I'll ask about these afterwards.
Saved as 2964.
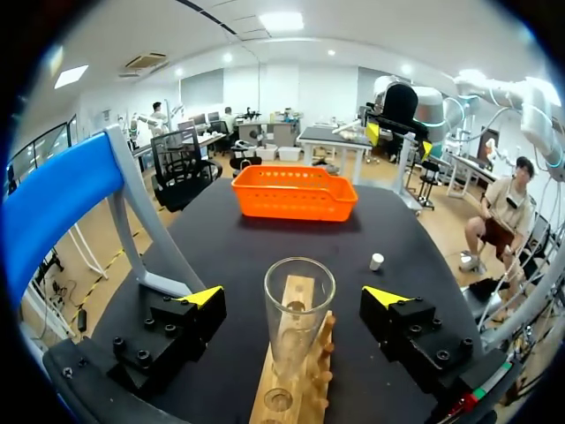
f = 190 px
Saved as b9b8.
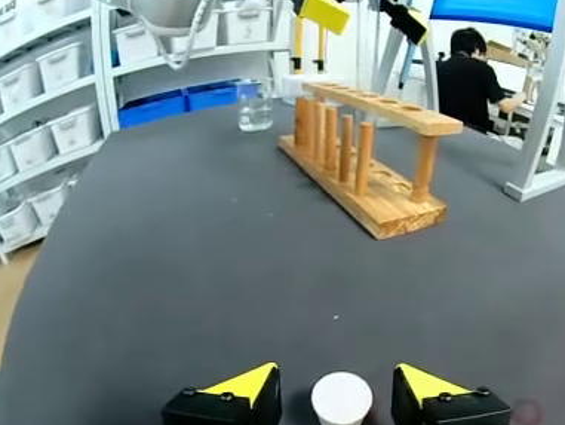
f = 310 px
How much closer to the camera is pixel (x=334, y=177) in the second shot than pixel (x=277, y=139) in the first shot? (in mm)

3229 mm

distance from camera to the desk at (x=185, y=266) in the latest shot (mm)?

209 mm

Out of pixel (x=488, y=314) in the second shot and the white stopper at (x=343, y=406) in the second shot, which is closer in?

the white stopper at (x=343, y=406) in the second shot

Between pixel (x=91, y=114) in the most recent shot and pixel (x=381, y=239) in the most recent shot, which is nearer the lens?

pixel (x=381, y=239) in the most recent shot

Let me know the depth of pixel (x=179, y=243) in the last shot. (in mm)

235 mm

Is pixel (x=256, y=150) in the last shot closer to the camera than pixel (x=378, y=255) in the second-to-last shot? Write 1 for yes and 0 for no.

0

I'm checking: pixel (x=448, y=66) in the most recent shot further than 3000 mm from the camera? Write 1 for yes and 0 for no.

0

